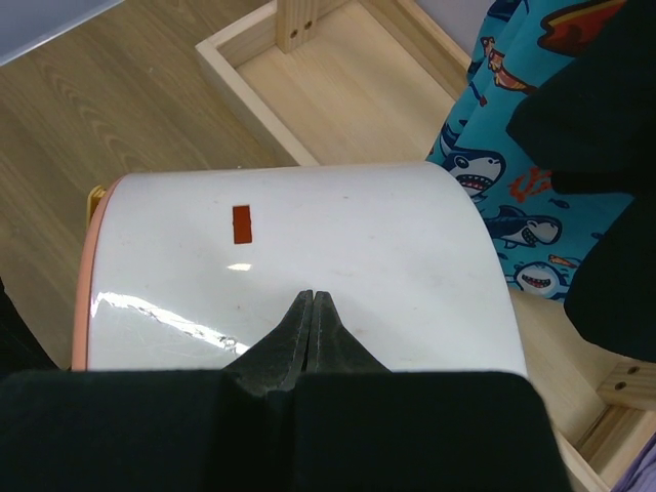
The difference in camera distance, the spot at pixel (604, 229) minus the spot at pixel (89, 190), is -13 centimeters.
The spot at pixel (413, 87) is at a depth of 48 centimeters.
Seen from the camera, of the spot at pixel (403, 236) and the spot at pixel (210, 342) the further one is the spot at pixel (403, 236).
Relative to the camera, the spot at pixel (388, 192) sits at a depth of 19 centimeters.
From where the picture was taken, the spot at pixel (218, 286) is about 15 centimeters away.
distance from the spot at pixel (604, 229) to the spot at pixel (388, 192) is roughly 19 centimeters
